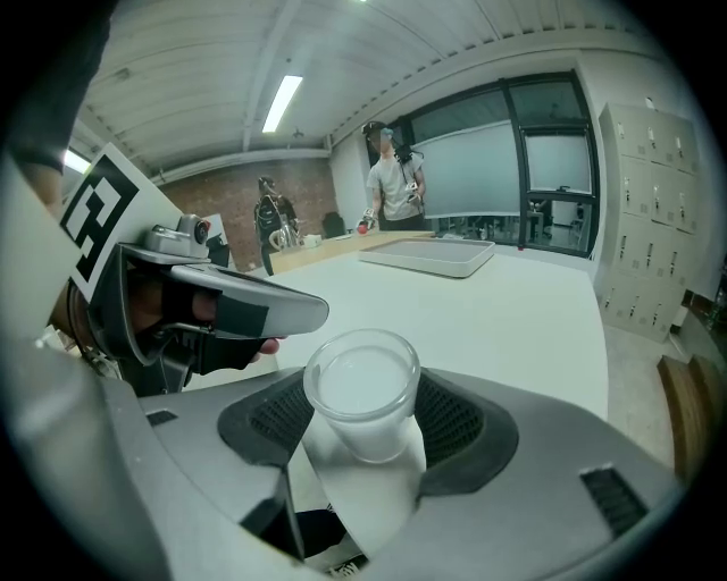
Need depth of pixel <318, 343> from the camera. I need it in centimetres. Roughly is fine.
The camera is 22 centimetres from pixel <318, 343>.

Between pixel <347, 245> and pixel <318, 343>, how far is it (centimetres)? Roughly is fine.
Estimated: 86 centimetres.

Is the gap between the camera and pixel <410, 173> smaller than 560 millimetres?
No.

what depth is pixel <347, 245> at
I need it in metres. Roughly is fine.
Around 1.01 metres.

